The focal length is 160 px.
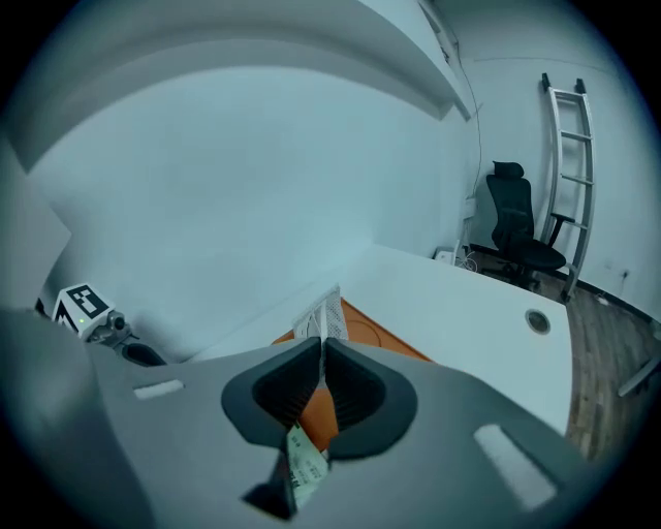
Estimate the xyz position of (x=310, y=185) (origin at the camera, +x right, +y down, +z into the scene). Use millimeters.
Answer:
(-41, -187, 361)

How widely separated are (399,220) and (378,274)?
37.0 cm

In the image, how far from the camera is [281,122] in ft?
0.886

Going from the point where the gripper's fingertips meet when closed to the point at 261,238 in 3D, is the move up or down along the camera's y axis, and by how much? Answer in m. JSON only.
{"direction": "up", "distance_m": 0.104}

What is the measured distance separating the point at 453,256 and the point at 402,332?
100.8 cm

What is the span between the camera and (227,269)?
11.78 inches

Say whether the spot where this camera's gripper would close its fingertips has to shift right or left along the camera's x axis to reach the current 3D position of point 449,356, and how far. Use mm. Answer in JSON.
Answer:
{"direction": "right", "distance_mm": 204}

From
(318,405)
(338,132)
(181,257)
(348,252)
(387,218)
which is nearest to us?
(318,405)

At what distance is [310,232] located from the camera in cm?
39.9

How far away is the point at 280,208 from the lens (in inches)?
13.16

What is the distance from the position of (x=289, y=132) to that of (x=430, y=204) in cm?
93.0

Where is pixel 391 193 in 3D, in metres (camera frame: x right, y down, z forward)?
(0.260, -0.271, 0.571)

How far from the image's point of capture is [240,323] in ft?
1.121

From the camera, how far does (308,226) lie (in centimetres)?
39.1

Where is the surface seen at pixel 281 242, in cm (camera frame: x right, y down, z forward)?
(-10.8, -4.5, 35.8)

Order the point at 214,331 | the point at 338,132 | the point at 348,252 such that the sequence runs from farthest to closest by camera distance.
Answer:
the point at 348,252, the point at 338,132, the point at 214,331

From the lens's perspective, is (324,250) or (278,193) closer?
(278,193)

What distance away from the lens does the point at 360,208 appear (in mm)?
486

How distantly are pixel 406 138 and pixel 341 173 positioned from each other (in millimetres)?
458

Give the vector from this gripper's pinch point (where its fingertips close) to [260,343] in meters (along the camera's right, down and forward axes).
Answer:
(-0.135, 0.123, 0.191)

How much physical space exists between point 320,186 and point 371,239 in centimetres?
27.7

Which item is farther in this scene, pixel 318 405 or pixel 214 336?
pixel 214 336

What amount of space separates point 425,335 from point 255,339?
13.51 inches

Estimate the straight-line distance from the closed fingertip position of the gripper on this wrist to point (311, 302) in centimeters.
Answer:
27.9

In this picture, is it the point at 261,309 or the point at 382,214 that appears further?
the point at 382,214

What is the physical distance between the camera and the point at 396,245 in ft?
2.243

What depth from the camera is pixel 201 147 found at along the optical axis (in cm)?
20.2
